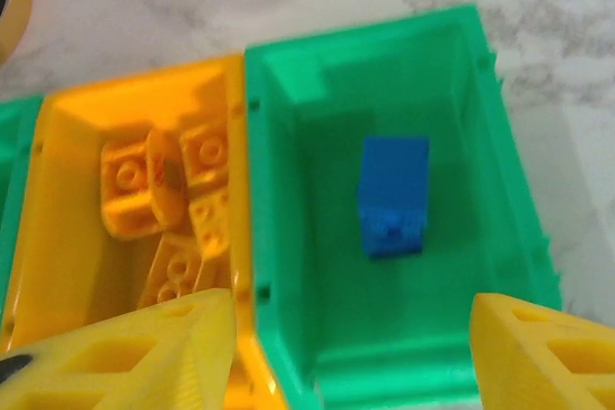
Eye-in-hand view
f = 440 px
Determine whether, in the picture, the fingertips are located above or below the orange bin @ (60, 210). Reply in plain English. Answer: The fingertips appear below the orange bin @ (60, 210) in the picture.
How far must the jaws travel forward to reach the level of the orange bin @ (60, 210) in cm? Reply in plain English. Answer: The orange bin @ (60, 210) is 12.7 cm ahead.
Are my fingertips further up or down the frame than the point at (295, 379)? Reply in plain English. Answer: In the frame, the fingertips appear further up.
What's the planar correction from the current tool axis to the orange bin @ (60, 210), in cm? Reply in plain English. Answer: You'd move 15.7 cm left and 5.7 cm down.
